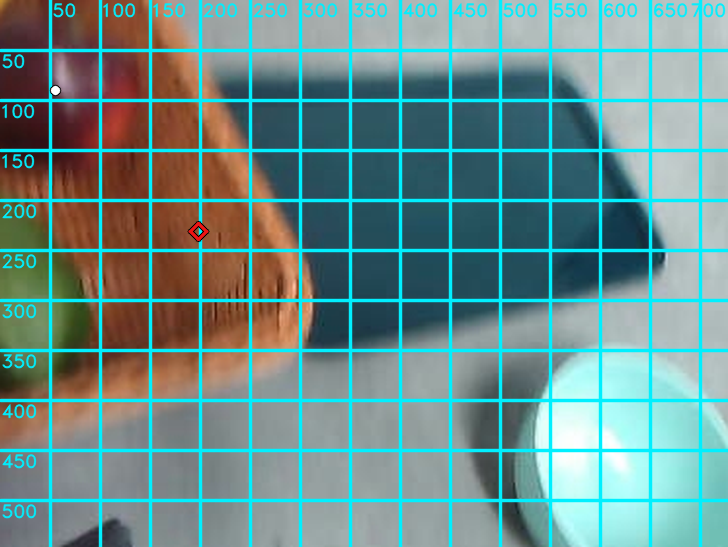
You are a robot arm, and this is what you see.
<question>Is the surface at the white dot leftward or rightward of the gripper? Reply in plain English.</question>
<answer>That's left.</answer>
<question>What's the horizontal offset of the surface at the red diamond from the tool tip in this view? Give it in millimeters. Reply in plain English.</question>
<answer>114 millimeters to the left.</answer>
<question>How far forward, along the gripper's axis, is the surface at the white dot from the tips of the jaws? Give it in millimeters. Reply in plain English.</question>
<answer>About 247 millimeters.</answer>
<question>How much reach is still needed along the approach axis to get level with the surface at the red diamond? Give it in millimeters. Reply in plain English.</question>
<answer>I'd say 264 millimeters.</answer>
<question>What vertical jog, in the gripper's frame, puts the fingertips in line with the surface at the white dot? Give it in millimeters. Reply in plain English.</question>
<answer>Around 36 millimeters up, I think.</answer>
